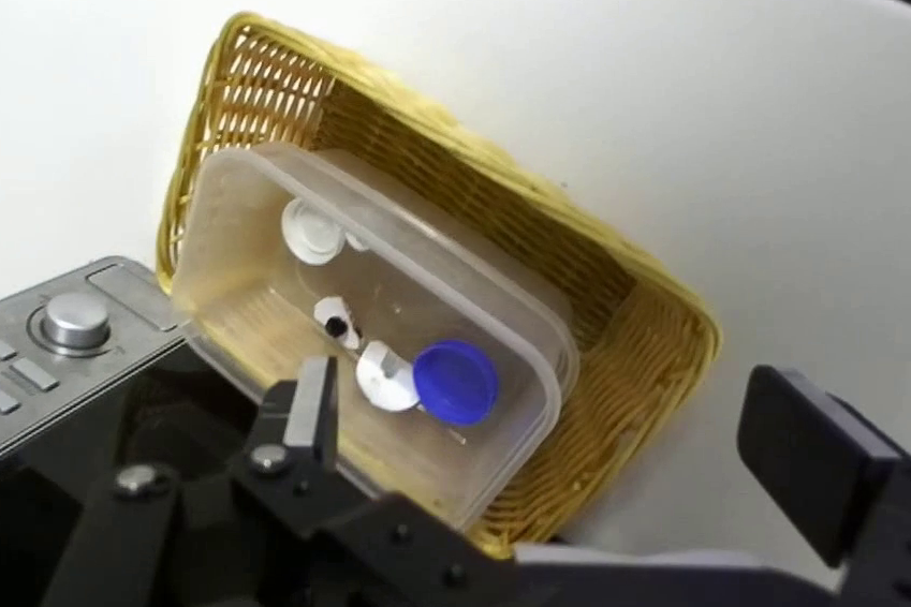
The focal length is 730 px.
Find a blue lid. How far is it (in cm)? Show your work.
Location: (452, 368)
Edges: (455, 340), (455, 424)
Span in pixels = 424 − 340 = 84 px
Physical span ≈ 4.0 cm
Distance from the camera = focal length × physical span / span in pixels = 730 × 4.0 / 84 = 34.8 cm
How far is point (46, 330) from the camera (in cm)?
37.4
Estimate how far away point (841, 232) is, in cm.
30.5
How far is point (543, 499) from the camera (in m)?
0.332
